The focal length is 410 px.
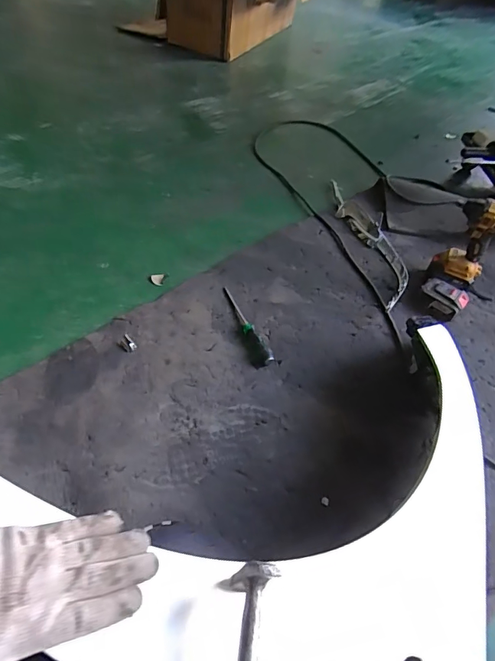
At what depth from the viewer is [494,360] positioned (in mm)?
1005

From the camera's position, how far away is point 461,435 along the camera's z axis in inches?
29.28

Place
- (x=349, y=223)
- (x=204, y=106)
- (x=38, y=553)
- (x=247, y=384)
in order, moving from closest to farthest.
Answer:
1. (x=38, y=553)
2. (x=247, y=384)
3. (x=349, y=223)
4. (x=204, y=106)

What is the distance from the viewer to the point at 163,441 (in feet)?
2.61

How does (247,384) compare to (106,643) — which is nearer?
(106,643)

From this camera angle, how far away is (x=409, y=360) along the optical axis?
94.2 cm

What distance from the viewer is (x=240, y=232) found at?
4.040 feet

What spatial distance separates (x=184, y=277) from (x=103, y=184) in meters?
0.50

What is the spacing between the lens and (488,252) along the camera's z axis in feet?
4.09

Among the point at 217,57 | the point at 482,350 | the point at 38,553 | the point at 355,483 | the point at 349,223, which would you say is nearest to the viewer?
the point at 38,553

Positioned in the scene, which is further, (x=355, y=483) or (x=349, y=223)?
(x=349, y=223)

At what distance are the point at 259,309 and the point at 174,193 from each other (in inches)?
21.32

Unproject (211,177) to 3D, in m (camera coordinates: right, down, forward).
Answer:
(-0.123, -0.519, 1.405)

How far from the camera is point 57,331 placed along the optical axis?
0.96 metres

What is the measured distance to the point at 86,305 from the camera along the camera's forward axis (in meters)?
1.03

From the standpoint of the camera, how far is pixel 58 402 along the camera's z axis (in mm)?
842

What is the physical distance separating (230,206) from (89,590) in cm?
114.3

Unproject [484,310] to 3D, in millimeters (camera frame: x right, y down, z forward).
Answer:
(631, -54, 1106)

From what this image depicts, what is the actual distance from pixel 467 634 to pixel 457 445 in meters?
0.28

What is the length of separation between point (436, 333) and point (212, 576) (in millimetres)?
658

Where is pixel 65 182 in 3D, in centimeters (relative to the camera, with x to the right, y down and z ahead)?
(-58.2, -47.3, 132.4)

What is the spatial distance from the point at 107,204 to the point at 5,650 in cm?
118.4
